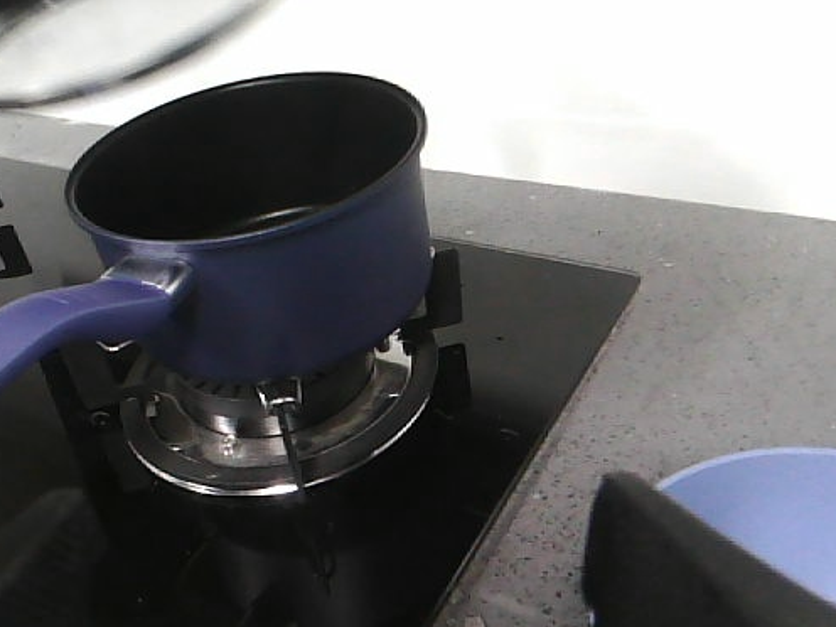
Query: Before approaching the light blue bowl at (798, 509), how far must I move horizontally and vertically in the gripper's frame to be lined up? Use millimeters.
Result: Right 162 millimeters / down 97 millimeters.
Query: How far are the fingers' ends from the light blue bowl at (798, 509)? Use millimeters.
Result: 241 millimeters.
